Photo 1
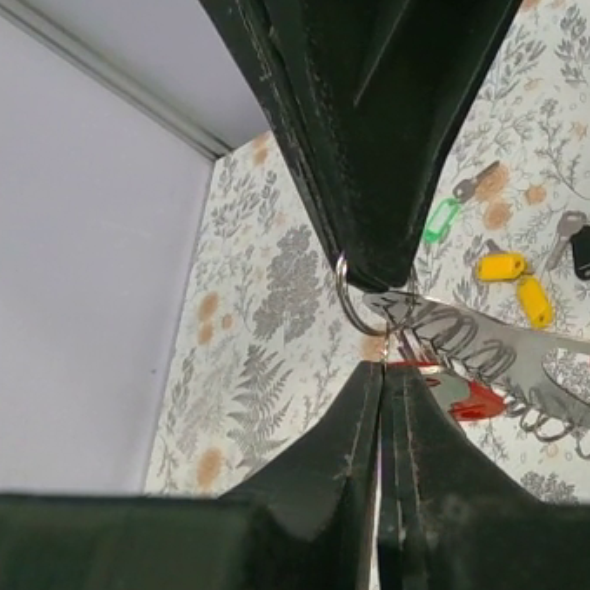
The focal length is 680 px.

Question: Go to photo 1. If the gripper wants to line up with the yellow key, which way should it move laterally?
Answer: Right

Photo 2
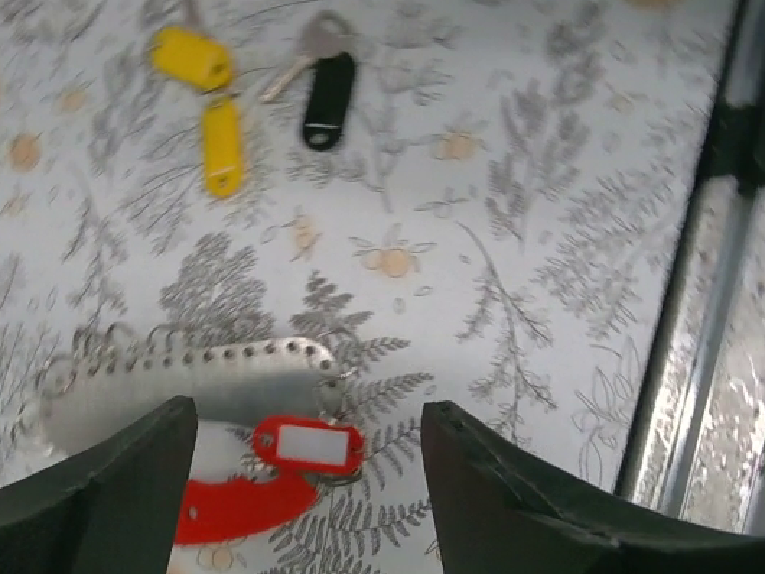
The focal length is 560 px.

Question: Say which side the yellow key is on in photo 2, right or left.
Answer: Left

